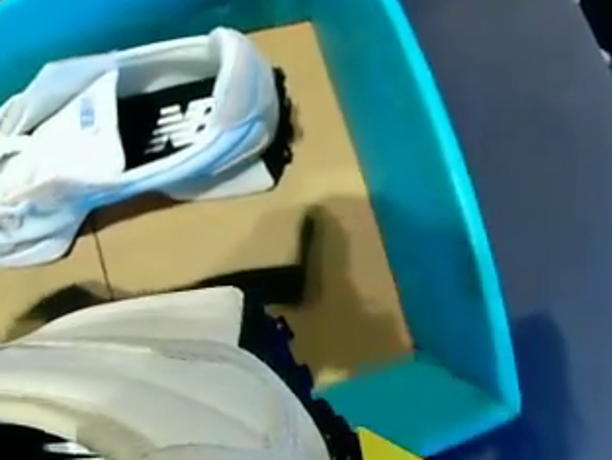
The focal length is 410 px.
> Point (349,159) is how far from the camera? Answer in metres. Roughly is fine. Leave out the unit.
0.31
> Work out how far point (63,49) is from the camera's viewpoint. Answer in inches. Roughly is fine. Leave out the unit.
9
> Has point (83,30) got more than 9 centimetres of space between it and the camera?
Yes
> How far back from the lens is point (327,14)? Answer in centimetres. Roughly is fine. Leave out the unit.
26
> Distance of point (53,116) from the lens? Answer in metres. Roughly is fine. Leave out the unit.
0.21
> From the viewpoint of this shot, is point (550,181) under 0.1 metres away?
No
